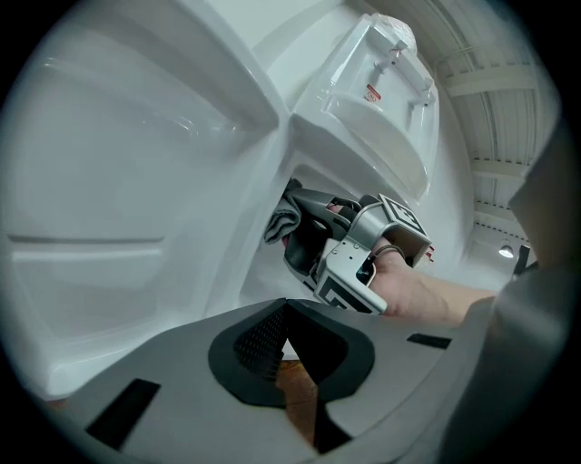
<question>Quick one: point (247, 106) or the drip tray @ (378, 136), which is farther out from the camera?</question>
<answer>the drip tray @ (378, 136)</answer>
